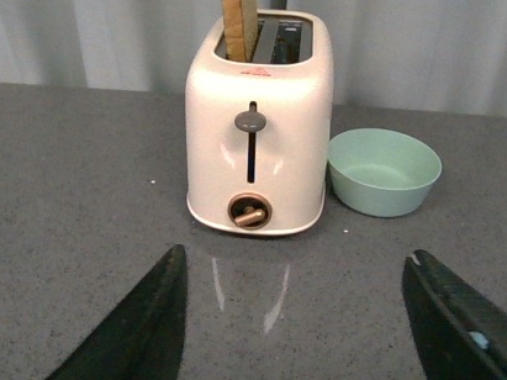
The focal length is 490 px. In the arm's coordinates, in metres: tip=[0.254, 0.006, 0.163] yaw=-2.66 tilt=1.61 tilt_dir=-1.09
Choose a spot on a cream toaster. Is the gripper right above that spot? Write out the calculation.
Cream toaster: pixel (258, 148)
Where the gripper would land: below the image
Offset right in the image ≈ 0.004 m
Offset up in the image ≈ 0.280 m
Image right, in the arm's axes = (cos(yaw), sin(yaw)) = (cos(-2.66), sin(-2.66)) = (-0.886, -0.463)
Image up, in the arm's axes = (-sin(yaw), cos(yaw)) = (0.463, -0.886)
Move = offset right × image right + offset up × image up = 0.004 × (-0.886, -0.463) + 0.280 × (0.463, -0.886) = (0.126, -0.250) m
New position = tip + move = (0.254, 0.006) + (0.126, -0.250) = (0.380, -0.244) m
Distance to move = √(0.126² + (-0.250)²) = 0.280 m
Lined up (within 0.02 m)? 0.280 ≥ 0.02, so no
